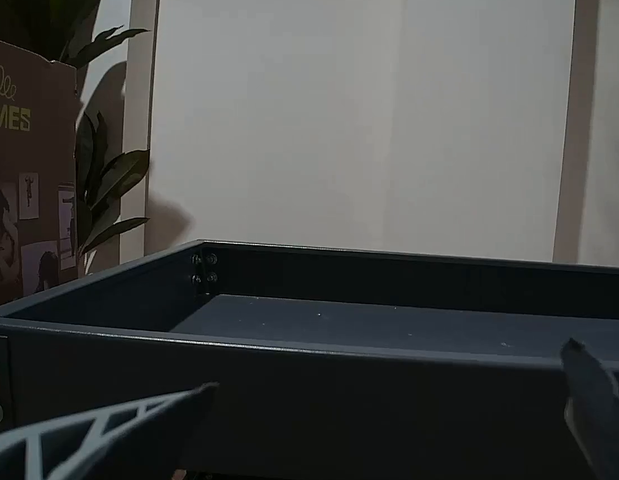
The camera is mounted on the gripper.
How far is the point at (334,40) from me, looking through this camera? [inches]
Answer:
68.0 in
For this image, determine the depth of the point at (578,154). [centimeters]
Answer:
168.7 cm
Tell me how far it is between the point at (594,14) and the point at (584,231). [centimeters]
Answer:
72.4 cm
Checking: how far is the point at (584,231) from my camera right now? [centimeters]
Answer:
170.6 cm
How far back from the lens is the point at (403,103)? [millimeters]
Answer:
1538 mm
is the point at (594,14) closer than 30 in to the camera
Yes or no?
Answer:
No
